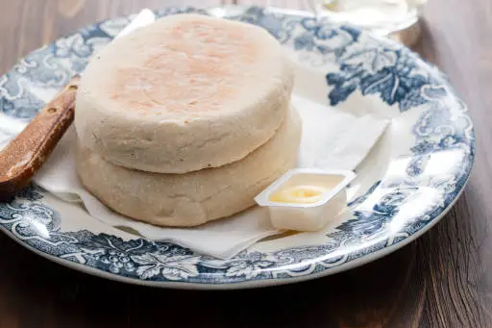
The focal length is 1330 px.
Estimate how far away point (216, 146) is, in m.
0.597
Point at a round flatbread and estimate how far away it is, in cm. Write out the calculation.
Pixel: (191, 186)
Edge pixels: (97, 197), (293, 166)
Apparent size = sqrt((293 - 97)^2 + (197 - 166)^2) = 198 px
True size: about 9.1 cm
Depth = focal length * true size / apparent size = 1330 * 9.1 / 198 = 61.1 cm
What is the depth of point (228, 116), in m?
0.599
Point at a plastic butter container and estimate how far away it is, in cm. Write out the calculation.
Pixel: (306, 198)
Edge pixels: (259, 205), (355, 176)
Apparent size = sqrt((355 - 259)^2 + (205 - 176)^2) = 100 px
True size: about 4.5 cm
Depth = focal length * true size / apparent size = 1330 * 4.5 / 100 = 59.9 cm
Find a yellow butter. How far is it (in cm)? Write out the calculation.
Pixel: (299, 194)
Edge pixels: (269, 197), (327, 189)
Apparent size = sqrt((327 - 269)^2 + (197 - 189)^2) = 59 px
True size: about 2.7 cm
Depth = focal length * true size / apparent size = 1330 * 2.7 / 59 = 60.9 cm
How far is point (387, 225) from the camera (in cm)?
59.0
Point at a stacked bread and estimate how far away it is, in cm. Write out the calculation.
Pixel: (186, 120)
Edge pixels: (77, 168), (292, 72)
Apparent size = sqrt((292 - 77)^2 + (168 - 72)^2) = 235 px
True size: about 10.8 cm
Depth = focal length * true size / apparent size = 1330 * 10.8 / 235 = 61.1 cm
